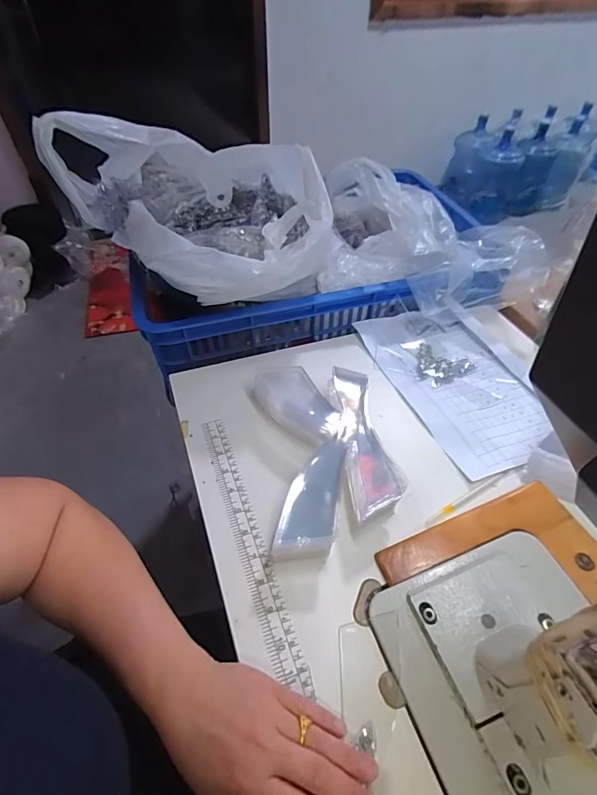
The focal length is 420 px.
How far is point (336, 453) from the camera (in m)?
0.44
